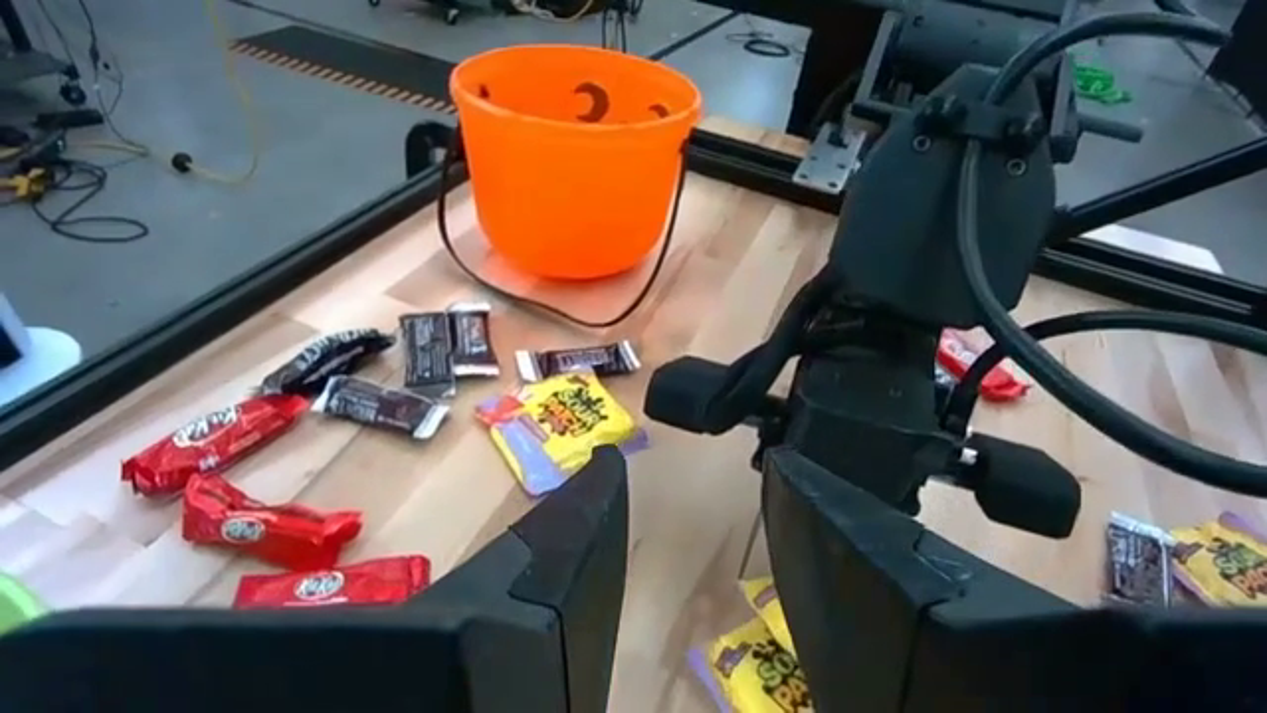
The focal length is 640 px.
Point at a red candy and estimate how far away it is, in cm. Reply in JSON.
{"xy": [230, 432], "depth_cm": 34.1}
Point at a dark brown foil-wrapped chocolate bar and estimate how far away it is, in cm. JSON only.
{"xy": [353, 399], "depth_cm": 37.7}
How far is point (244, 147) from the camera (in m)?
2.431
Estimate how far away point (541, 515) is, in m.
0.079
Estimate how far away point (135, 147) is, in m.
2.330
